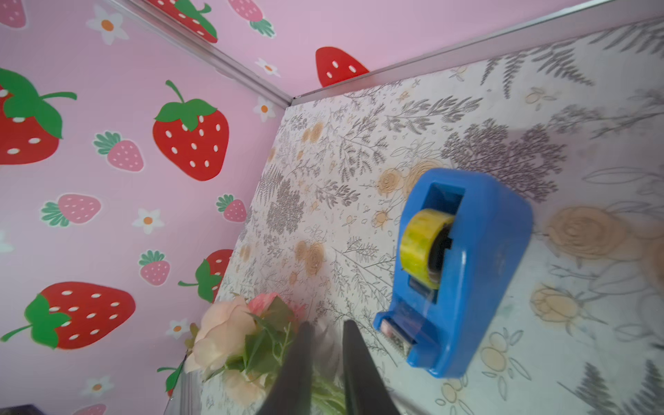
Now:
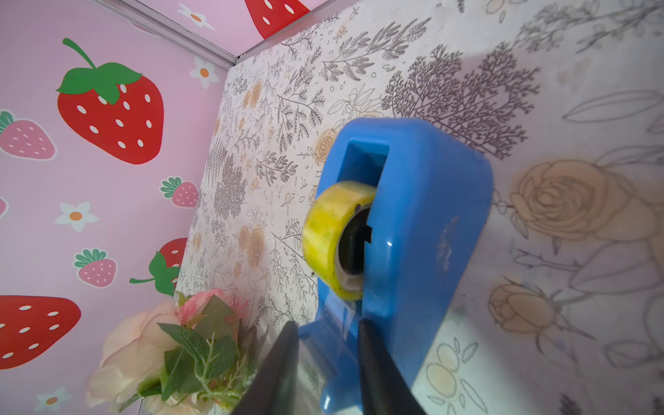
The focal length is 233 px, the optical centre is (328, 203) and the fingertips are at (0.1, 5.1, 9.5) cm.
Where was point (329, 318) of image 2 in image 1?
[407, 306]
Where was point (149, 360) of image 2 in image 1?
[234, 340]
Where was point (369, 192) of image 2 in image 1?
[450, 216]
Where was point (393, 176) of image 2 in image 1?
[469, 209]
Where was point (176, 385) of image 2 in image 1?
[253, 364]
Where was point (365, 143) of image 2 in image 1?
[445, 185]
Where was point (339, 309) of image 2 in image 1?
[415, 301]
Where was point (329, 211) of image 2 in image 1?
[424, 226]
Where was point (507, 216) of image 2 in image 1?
[544, 242]
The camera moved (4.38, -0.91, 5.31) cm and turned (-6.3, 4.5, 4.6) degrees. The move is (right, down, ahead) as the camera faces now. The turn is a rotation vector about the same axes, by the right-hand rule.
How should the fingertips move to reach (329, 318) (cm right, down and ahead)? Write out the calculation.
In image 1: (407, 306)
Lens distortion: small
Without the rotation = (407, 306) rotated by (6.3, -4.5, -4.6) degrees = (391, 269)
Disparity in x = 391 - 329 = 62 px
Pixels from centre = 391 - 328 = 63 px
Depth = (focal length * move right - pixels from centre * move ahead) / disparity = (233 * 4.38 - 63 * 5.31) / 62 = (1020.54 - 334.53) / 62 = 686.01 / 62 = 11.1 cm
Right of the camera ~ 0.0 cm
Down from the camera ~ 5.1 cm
Offset = (right, down, depth) - fingertips = (0.0, 5.1, 11.1) - (0.1, 5.1, 9.5) = (-0.1, 0.0, 1.6) cm
Between the fingers? maybe
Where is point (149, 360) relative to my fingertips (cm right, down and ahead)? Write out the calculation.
In image 1: (234, 340)
Lens distortion: small
Without the rotation = (234, 340) rotated by (6.3, -4.5, -4.6) degrees = (228, 319)
Disparity in x = 228 - 149 = 79 px
Pixels from centre = 228 - 328 = -100 px
Depth = (focal length * move right - pixels from centre * move ahead) / disparity = (233 * 4.38 - (-100) * 5.31) / 79 = (1020.54 - (-531)) / 79 = 1551.54 / 79 = 19.6 cm
Right of the camera ~ -15.1 cm
Down from the camera ~ 12.3 cm
Offset = (right, down, depth) - fingertips = (-15.1, 12.3, 19.6) - (0.1, 5.1, 9.5) = (-15.2, 7.2, 10.1) cm
Between the fingers? no
